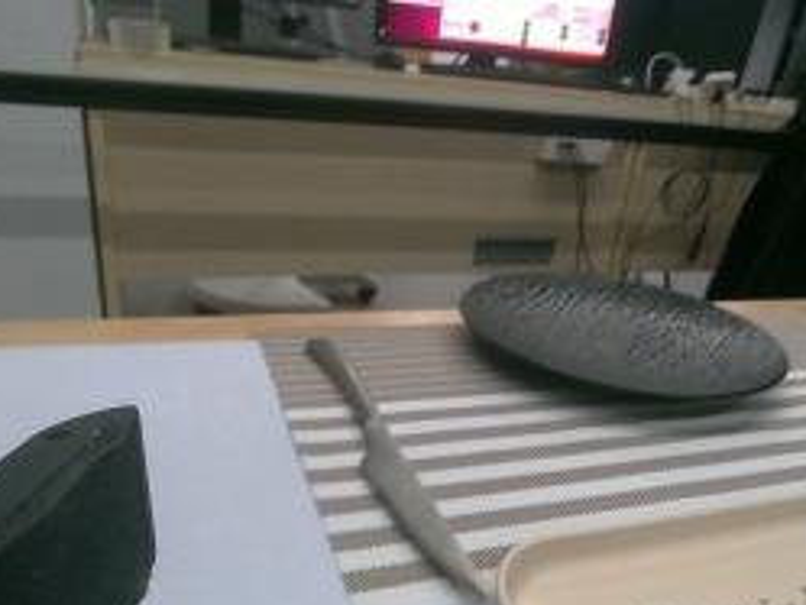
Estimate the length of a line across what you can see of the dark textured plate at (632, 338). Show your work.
True size ~ 20.1 cm
Edge pixels: (460, 306), (788, 366)
Apparent size = sqrt((788 - 460)**2 + (366 - 306)**2) = 333 px
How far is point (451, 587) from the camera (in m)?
0.251
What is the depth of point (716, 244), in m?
1.810
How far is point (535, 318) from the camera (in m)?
0.486
